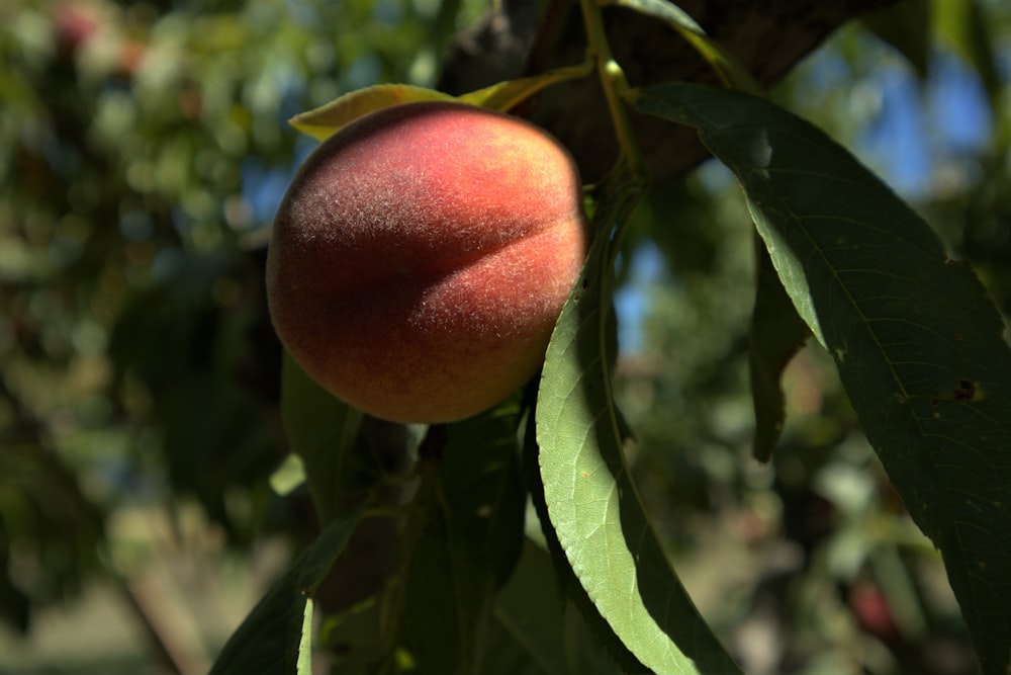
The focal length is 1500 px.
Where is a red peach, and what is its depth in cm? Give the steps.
Pixel: (428, 260)
Edges: (322, 385), (537, 130)
Size in pixels = √((537 − 322)² + (385 − 130)²) = 334 px
Actual size ≈ 6.8 cm
Depth = focal length × actual size / size in pixels = 1500 × 6.8 / 334 = 30.5 cm
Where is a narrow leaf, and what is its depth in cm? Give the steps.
Pixel: (412, 94)
Edges: (288, 121), (591, 70)
Size in pixels = √((591 − 288)² + (121 − 70)²) = 307 px
Actual size ≈ 6.9 cm
Depth = focal length × actual size / size in pixels = 1500 × 6.9 / 307 = 33.7 cm
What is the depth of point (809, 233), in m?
0.29
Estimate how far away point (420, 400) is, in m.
0.31
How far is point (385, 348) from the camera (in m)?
0.30
